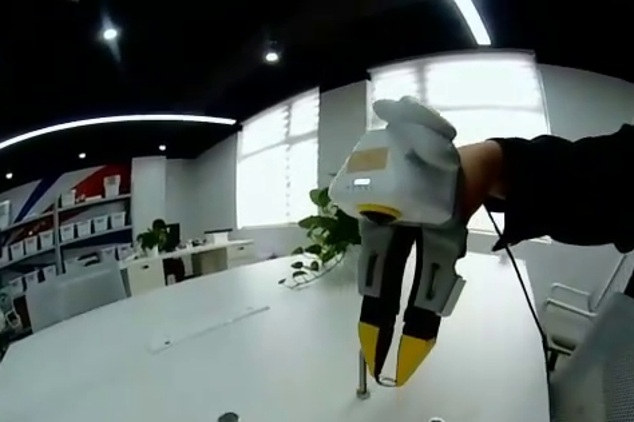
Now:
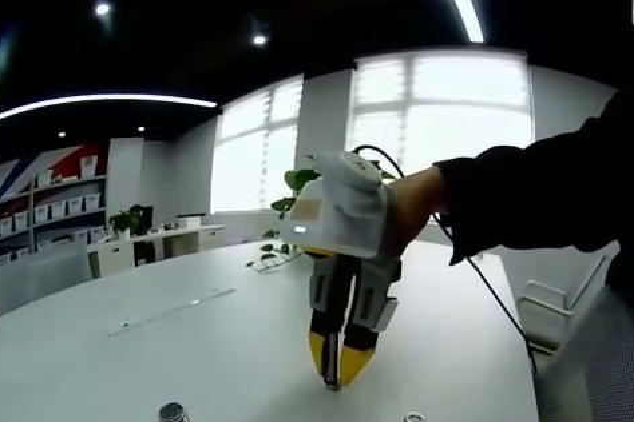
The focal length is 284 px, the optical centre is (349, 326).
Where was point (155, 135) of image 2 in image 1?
[177, 153]
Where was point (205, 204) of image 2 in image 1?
[231, 220]
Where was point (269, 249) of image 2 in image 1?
[299, 266]
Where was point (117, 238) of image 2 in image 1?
[145, 255]
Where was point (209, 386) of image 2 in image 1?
[252, 398]
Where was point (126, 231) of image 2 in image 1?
[154, 248]
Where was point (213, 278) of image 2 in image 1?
[247, 295]
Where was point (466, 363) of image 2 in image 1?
[485, 371]
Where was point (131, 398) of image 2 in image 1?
[180, 410]
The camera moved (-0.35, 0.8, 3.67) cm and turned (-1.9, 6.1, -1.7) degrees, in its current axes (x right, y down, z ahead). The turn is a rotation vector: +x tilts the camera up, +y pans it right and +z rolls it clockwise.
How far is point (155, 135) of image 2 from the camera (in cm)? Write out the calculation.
Match in image 1: (177, 153)
Lens distortion: too large to triangulate
Depth by eye: about 349.6 cm
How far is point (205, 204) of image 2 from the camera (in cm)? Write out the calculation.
Match in image 1: (231, 220)
Lens distortion: too large to triangulate
Depth by eye: about 377.4 cm
